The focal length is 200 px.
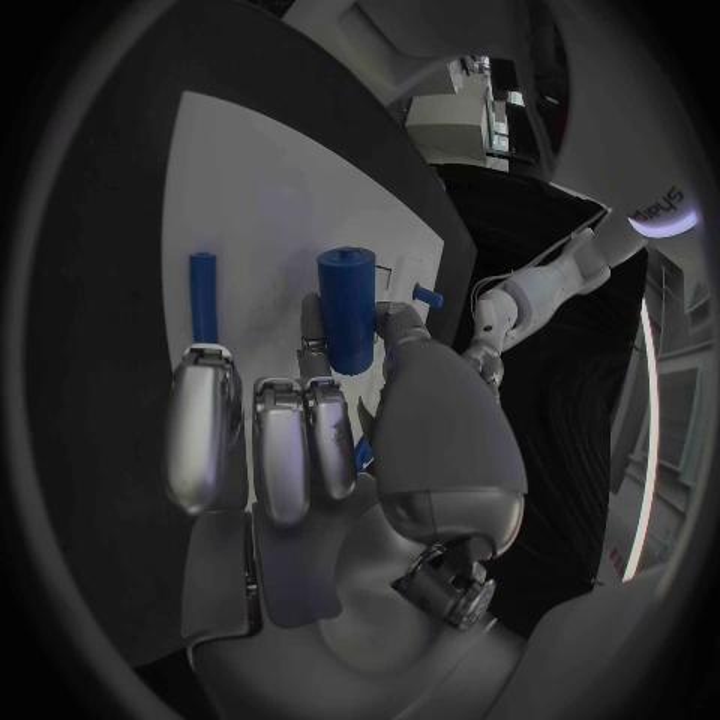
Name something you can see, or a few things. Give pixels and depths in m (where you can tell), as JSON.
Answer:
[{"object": "rod", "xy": [203, 294], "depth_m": 0.083}, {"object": "cylinder", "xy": [347, 308]}]

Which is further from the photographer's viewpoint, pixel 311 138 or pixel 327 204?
pixel 327 204

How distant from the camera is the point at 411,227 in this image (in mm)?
231

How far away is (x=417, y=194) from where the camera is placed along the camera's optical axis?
0.732ft

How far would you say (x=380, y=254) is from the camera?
202 mm

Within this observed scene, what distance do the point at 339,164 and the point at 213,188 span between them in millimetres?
96

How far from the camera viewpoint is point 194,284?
0.263ft

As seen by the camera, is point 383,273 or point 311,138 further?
point 383,273

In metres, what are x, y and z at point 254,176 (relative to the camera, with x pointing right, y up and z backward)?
(-0.059, 0.086, -0.091)

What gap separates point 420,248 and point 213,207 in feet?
0.851

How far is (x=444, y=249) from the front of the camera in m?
0.345

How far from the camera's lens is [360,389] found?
0.265 metres

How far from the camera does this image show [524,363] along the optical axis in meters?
0.793

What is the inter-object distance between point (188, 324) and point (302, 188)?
101 mm

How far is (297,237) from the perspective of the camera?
0.421 feet

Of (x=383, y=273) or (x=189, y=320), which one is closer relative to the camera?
(x=189, y=320)

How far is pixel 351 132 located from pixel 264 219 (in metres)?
0.098

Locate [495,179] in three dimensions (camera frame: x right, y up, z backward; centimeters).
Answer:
(93.3, 96.1, -94.6)
